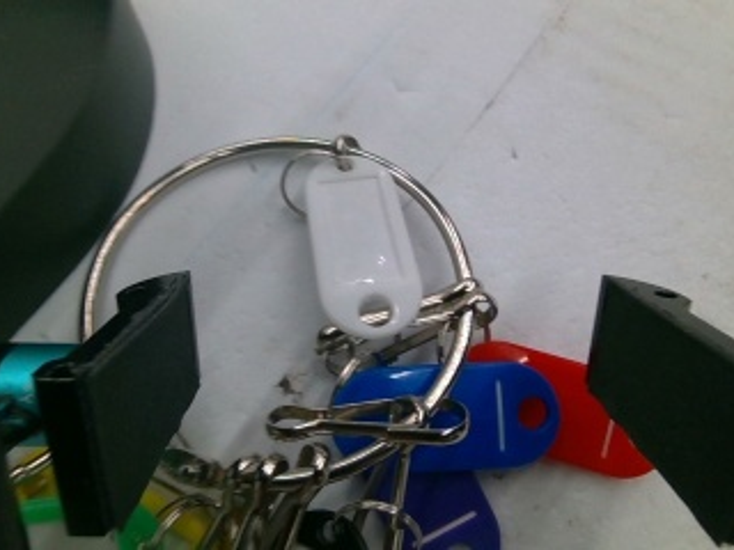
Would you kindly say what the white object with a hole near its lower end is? A key tag
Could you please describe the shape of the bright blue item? It is a flat, elongated shape with rounded ends and a hole near one end.
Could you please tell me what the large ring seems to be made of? Shiny silver-coloured metal
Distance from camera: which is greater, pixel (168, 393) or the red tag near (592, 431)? red tag near (592, 431)
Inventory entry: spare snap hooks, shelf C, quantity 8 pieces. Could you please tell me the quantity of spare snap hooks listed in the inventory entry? 8 pieces
